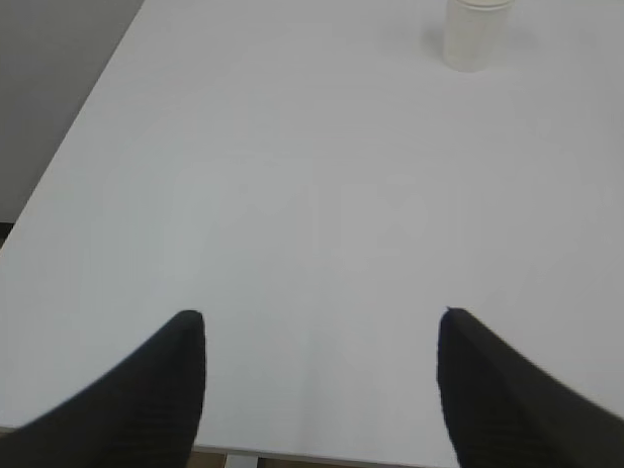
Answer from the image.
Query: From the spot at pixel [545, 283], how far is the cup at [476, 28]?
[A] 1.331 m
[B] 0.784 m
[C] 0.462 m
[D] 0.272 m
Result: [D] 0.272 m
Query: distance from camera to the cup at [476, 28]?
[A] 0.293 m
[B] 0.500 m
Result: [B] 0.500 m
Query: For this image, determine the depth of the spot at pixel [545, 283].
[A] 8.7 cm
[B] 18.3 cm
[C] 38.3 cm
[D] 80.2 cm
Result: [C] 38.3 cm
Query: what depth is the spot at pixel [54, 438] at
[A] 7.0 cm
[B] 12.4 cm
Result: [A] 7.0 cm
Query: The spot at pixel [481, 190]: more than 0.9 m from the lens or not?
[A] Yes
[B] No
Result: [B] No
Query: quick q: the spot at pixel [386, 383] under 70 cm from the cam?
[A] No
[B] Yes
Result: [B] Yes
